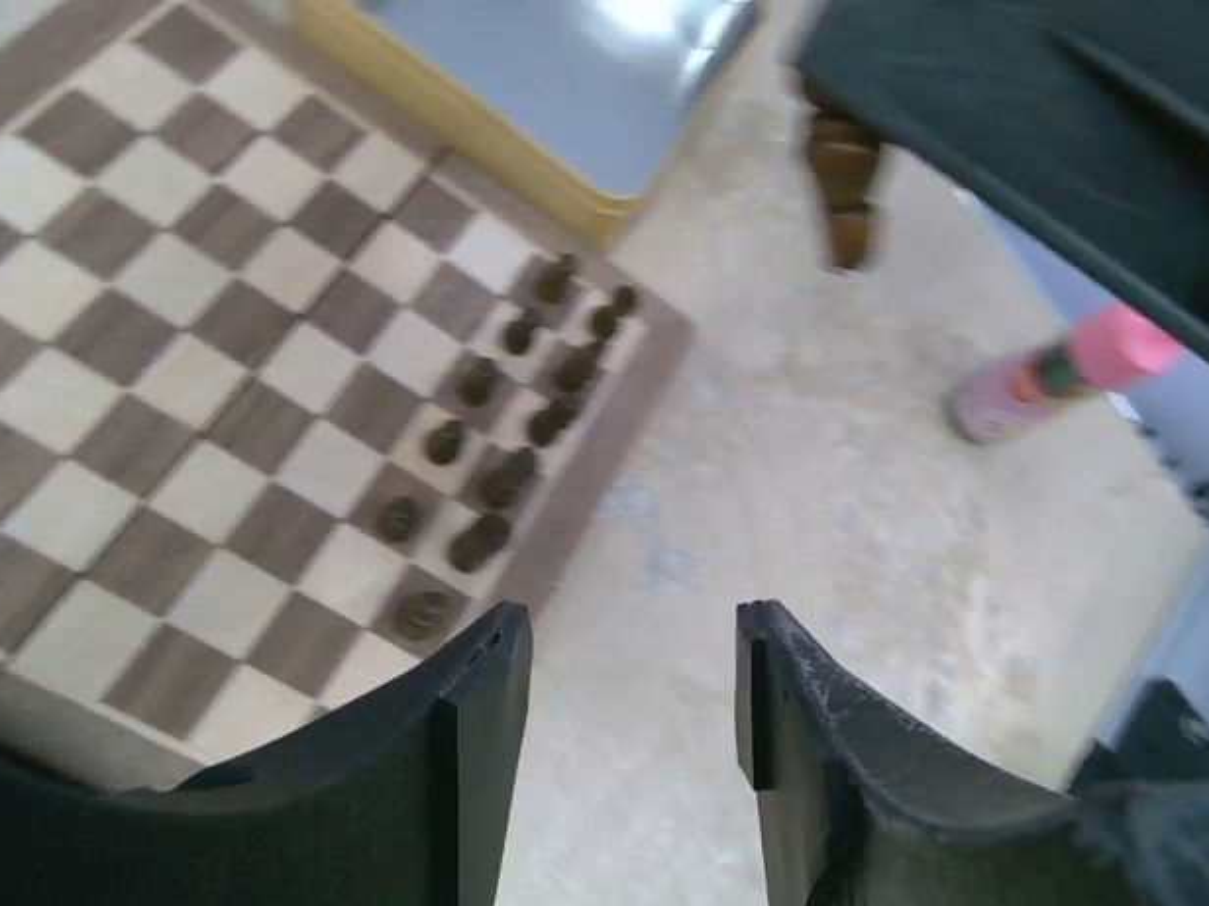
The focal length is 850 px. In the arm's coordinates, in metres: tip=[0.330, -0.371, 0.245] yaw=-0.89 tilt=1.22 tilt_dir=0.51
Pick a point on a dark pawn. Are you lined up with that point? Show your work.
Dark pawn: at (481, 540)
Where the gripper would land, going straight down: (446, 713)
Offset right in the image ≈ 0.006 m
Offset up in the image ≈ 0.067 m
Image right, in the arm's axes = (cos(yaw), sin(yaw)) = (cos(-0.89), sin(-0.89)) = (0.629, -0.777)
Image up, in the arm's axes = (-sin(yaw), cos(yaw)) = (0.777, 0.629)
Move = offset right × image right + offset up × image up = 0.006 × (0.629, -0.777) + 0.067 × (0.777, 0.629) = (0.056, 0.037) m
Goal = tip + move = (0.330, -0.371) + (0.056, 0.037) = (0.386, -0.334) m
Length of the move = √(0.056² + 0.037²) = 0.067 m
Lined up (within 0.02 m)? 0.067 ≥ 0.02, so no
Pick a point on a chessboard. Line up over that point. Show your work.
Chessboard: at (256, 383)
Where the gripper would land, going straight down: (446, 713)
Offset right in the image ≈ -0.085 m
Offset up in the image ≈ 0.119 m
Image right, in the arm's axes = (cos(yaw), sin(yaw)) = (cos(-0.89), sin(-0.89)) = (0.629, -0.777)
Image up, in the arm's axes = (-sin(yaw), cos(yaw)) = (0.777, 0.629)
Move = offset right × image right + offset up × image up = -0.085 × (0.629, -0.777) + 0.119 × (0.777, 0.629) = (0.039, 0.141) m
Goal = tip + move = (0.330, -0.371) + (0.039, 0.141) = (0.369, -0.230) m
Length of the move = √(0.039² + 0.141²) = 0.146 m
Lined up before the move (within 0.02 m)? 0.146 ≥ 0.02, so no
